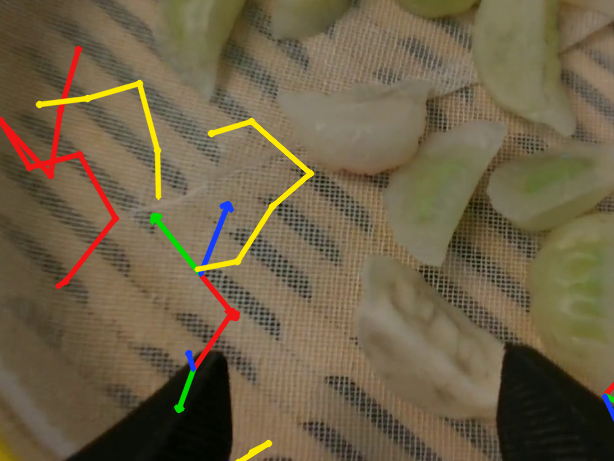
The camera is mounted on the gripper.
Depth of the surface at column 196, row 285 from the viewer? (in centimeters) It's about 17.8 centimeters away.
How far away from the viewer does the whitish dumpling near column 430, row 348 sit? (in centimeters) 16.1 centimeters.
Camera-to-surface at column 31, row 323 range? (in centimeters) It's roughly 16.9 centimeters from the lens.
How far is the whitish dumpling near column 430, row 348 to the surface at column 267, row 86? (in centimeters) It's about 9.7 centimeters.
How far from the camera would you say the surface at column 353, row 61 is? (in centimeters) Close to 19.2 centimeters.
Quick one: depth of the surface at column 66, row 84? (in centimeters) 18.3 centimeters, roughly.
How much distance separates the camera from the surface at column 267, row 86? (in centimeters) About 18.9 centimeters.
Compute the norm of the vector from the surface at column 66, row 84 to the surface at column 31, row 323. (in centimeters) 7.3 centimeters
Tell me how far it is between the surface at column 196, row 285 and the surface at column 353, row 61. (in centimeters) roughly 8.9 centimeters
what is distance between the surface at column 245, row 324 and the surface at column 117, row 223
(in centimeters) About 4.9 centimeters.
